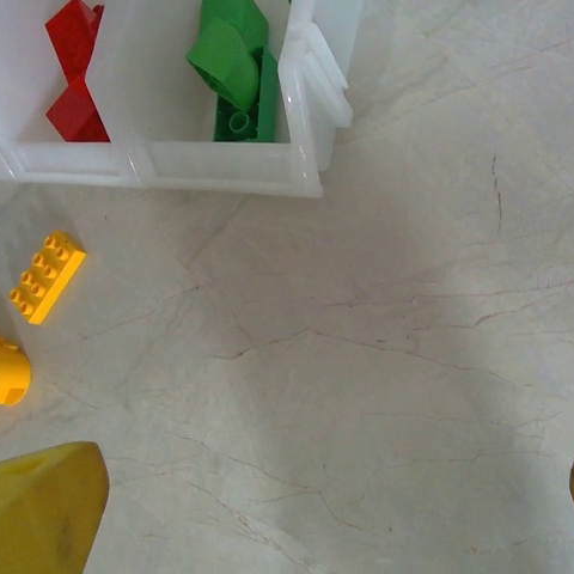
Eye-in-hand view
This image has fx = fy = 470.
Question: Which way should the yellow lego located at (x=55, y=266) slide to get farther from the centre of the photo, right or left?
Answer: left

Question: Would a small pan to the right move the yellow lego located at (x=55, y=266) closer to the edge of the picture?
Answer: yes

